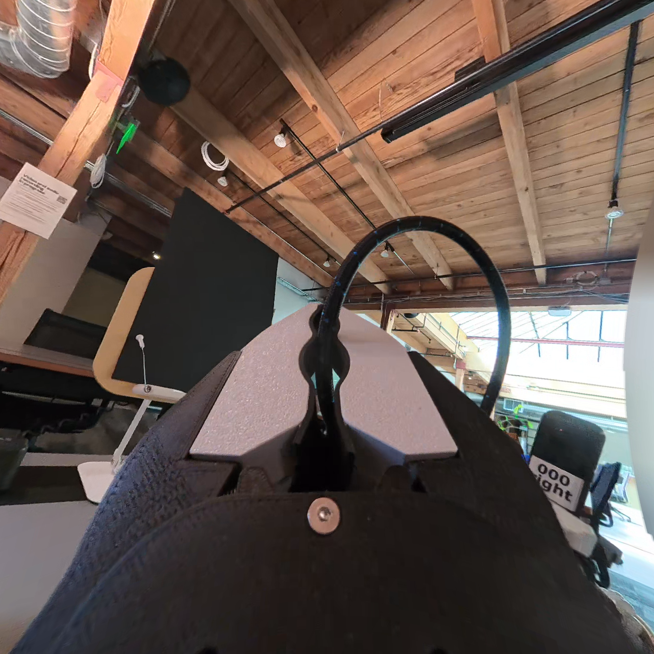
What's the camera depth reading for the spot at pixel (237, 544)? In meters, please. 0.05 metres
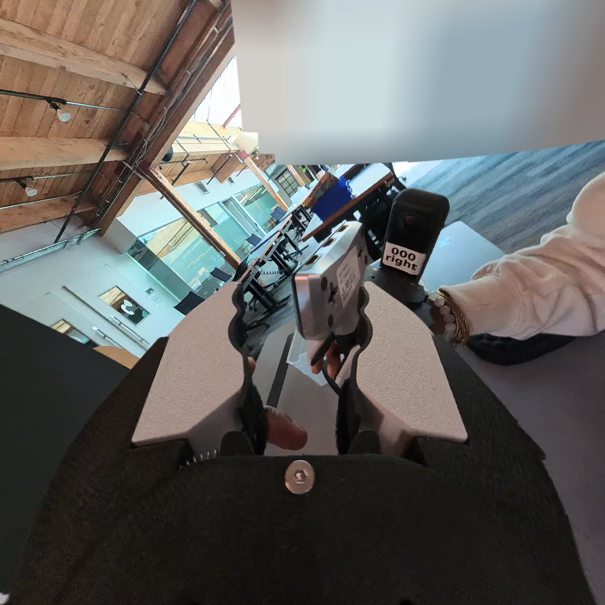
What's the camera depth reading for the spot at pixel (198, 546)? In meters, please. 0.04 metres
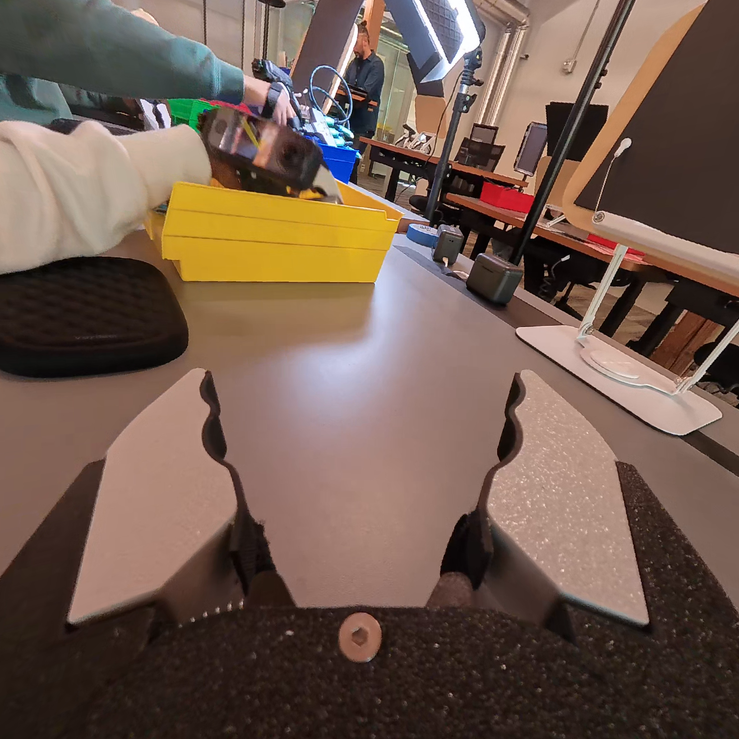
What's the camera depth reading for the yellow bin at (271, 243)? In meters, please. 0.43 metres
